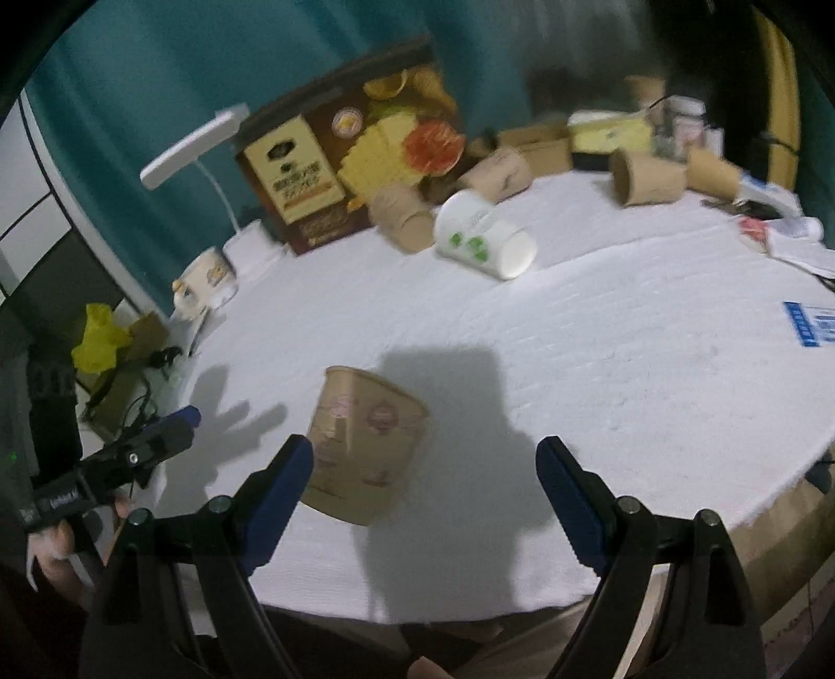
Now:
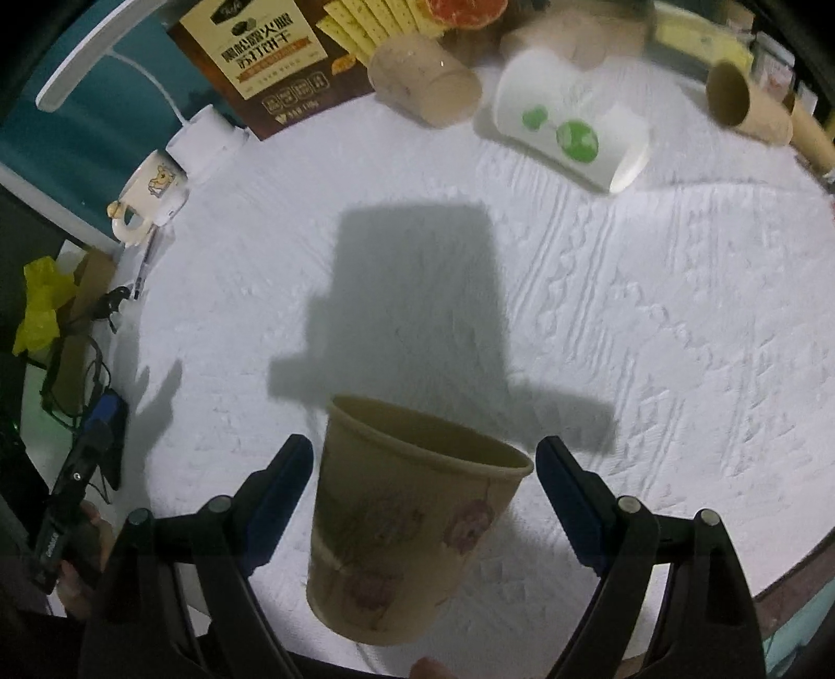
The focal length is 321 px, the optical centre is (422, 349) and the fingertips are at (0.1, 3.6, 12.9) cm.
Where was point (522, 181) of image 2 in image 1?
[455, 282]
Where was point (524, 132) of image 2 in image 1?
[453, 250]
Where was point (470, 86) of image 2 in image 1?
[429, 223]
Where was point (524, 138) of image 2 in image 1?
[455, 254]
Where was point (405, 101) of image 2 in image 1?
[392, 234]
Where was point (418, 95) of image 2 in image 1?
[398, 230]
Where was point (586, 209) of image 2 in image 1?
[492, 292]
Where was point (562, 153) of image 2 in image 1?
[475, 259]
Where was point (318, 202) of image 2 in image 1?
[328, 301]
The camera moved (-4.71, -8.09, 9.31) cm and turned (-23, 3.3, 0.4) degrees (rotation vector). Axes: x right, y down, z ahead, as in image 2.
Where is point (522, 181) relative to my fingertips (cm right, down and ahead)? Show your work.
Match in image 1: (455, 282)
Lens distortion: too large to triangulate
Depth ≈ 17.2 cm
Right of the camera ≈ 6.2 cm
Down from the camera ≈ -10.4 cm
From the fingertips = (right, down, depth) - fingertips = (6.2, -10.4, 17.2) - (0.1, 3.6, 12.9) = (6.1, -14.0, 4.3) cm
Is that point where the fingertips would close? no
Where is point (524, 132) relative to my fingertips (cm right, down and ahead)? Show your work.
Match in image 1: (453, 250)
Lens distortion: too large to triangulate
Depth ≈ 14.9 cm
Right of the camera ≈ 6.0 cm
Down from the camera ≈ -12.7 cm
From the fingertips = (right, down, depth) - fingertips = (6.0, -12.7, 14.9) - (0.1, 3.6, 12.9) = (5.9, -16.3, 2.0) cm
Is that point where the fingertips would close? no
